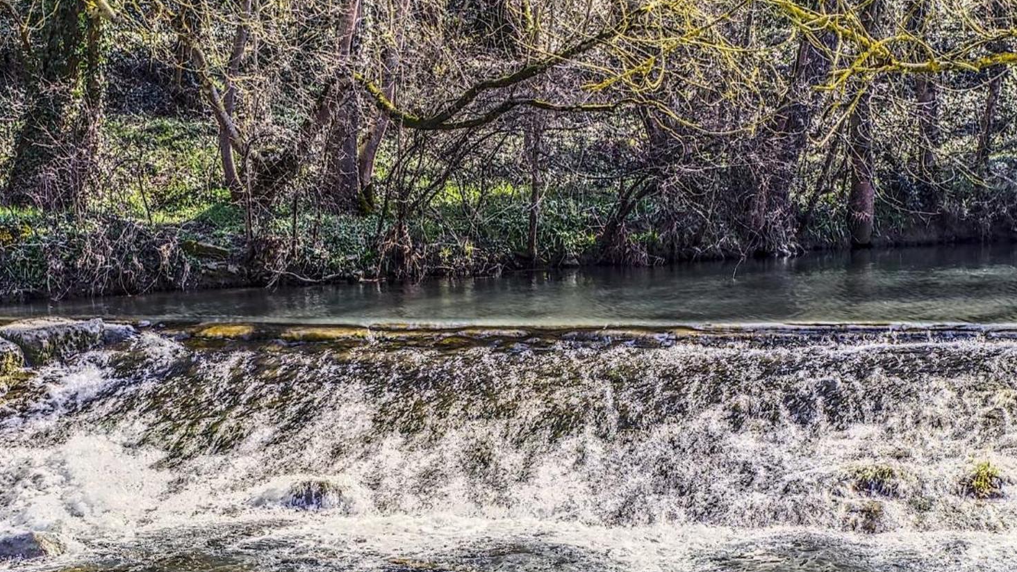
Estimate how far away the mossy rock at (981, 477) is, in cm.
943.8
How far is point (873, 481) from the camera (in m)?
9.570
